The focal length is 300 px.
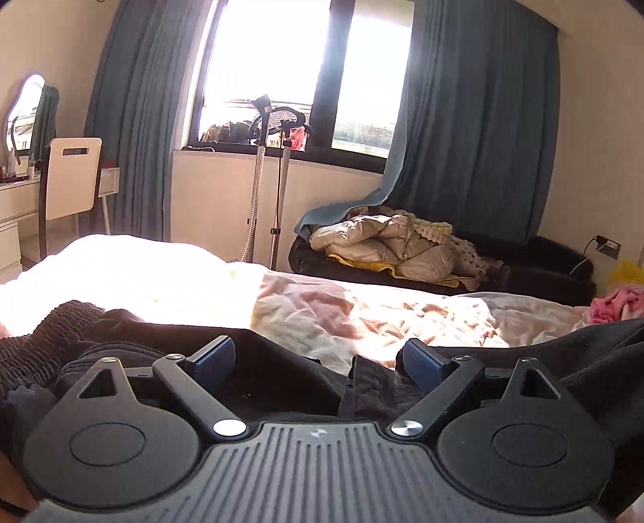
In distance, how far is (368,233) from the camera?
1.196 meters

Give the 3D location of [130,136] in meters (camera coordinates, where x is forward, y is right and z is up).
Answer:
(1.407, -1.108, 0.776)

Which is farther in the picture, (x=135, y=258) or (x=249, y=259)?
(x=249, y=259)

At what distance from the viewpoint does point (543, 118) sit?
1.387m

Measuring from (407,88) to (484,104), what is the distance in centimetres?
50.0

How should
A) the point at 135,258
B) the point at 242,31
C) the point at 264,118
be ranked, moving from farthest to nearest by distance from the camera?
the point at 242,31
the point at 264,118
the point at 135,258

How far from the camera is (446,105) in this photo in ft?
4.574

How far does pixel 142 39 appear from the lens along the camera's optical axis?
119.5 cm

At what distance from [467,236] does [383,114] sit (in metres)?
0.886

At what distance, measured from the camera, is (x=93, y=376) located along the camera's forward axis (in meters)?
0.072

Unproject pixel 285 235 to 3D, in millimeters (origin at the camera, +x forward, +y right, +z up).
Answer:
(1627, -174, 175)

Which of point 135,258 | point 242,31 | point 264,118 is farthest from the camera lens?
point 242,31

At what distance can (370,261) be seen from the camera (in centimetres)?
117.9

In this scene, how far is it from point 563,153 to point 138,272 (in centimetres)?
225.3

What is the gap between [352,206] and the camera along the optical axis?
1.555 m

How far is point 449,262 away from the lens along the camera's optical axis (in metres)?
1.180

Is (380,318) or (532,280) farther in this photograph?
(532,280)

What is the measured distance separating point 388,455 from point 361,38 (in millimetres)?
2035

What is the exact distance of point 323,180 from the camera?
1.644 metres

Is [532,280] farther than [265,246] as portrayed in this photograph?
No

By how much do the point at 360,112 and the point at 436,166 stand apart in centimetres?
55.6

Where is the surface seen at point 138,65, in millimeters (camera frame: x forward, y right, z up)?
(1257, -1071, 1209)

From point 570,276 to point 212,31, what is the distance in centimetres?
241.8
